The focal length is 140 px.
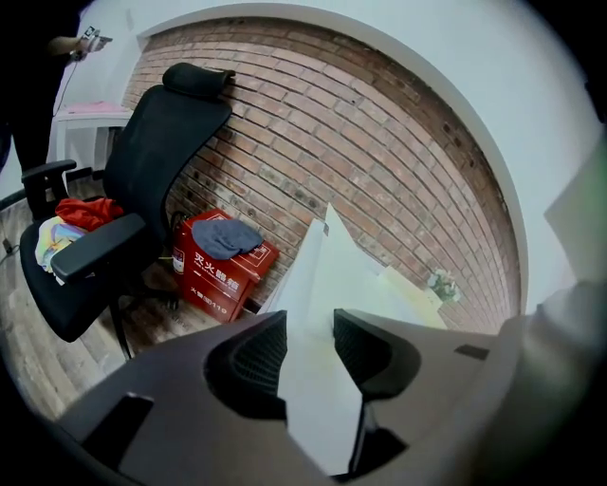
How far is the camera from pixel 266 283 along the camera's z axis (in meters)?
0.74

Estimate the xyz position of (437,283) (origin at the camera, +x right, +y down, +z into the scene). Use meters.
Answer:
(0.587, 0.183, 0.497)

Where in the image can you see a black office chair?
(123, 218)

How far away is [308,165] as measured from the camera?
1.614 ft

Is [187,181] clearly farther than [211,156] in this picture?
Yes

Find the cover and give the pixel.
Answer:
(327, 271)

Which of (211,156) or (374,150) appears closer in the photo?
(374,150)

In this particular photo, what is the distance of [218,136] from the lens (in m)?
0.47

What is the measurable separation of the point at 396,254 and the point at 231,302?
2.476 feet

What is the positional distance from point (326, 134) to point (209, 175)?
53.8cm

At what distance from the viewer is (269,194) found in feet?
1.82

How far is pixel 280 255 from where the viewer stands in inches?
25.90

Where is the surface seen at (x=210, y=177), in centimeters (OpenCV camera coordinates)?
(-44.5, -29.9, 55.5)

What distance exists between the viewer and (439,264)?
56.1 cm

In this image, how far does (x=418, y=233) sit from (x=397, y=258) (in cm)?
14.6

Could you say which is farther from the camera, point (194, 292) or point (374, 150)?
point (194, 292)

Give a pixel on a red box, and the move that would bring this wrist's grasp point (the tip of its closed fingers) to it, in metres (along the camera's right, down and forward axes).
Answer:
[221, 267], offset (-0.318, 0.036, 0.363)

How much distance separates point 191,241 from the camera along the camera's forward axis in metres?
0.45

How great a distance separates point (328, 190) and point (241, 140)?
41.2cm

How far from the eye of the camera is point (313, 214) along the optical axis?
56.3 cm
